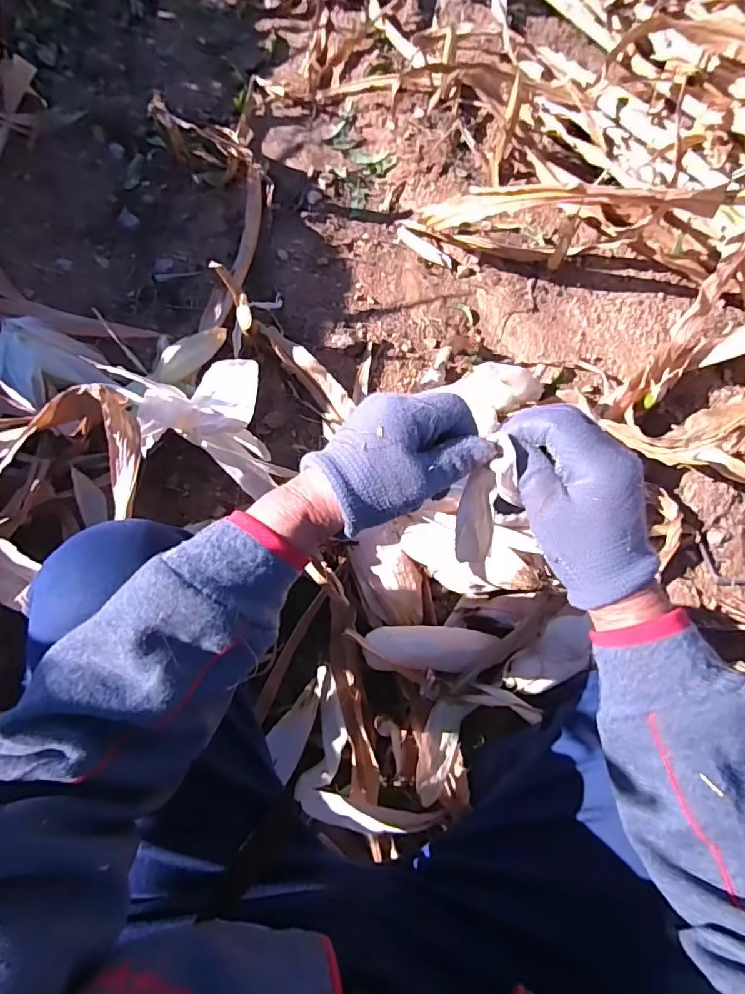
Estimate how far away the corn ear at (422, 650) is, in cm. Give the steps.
Opposite edges: (362, 641), (490, 647)
Real size ≈ 18.0 cm
Size in pixels = sqrt((490 - 362)^2 + (647 - 641)^2) = 128 px
Focal length ≈ 490 px
Depth = focal length * real size / size in pixels = 490 * 18.0 / 128 = 68.9 cm
